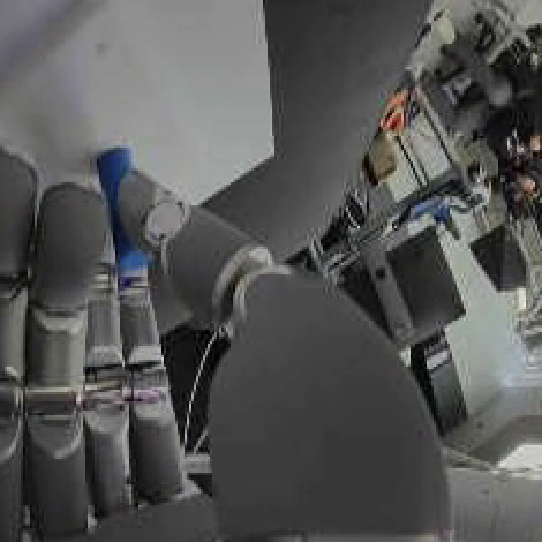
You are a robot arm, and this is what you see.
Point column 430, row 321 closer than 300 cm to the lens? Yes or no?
yes
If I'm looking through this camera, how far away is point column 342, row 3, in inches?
5.4 in
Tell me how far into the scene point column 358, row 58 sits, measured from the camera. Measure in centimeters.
18.5 cm
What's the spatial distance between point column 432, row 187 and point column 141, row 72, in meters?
1.144 m
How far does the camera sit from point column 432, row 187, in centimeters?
104.7 cm
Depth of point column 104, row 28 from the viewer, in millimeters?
77 mm
